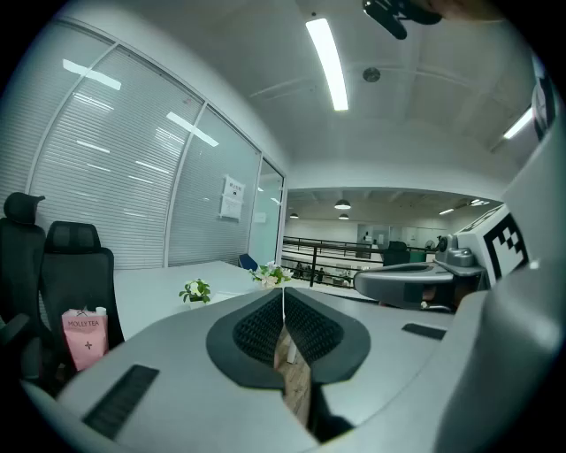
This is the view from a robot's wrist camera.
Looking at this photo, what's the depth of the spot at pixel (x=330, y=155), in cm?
Around 266.4 centimetres.
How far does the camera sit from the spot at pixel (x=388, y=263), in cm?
About 181.1 centimetres from the camera.
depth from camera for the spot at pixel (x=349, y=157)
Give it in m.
2.458 metres or so.
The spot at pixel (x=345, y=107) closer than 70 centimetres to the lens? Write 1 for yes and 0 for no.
0
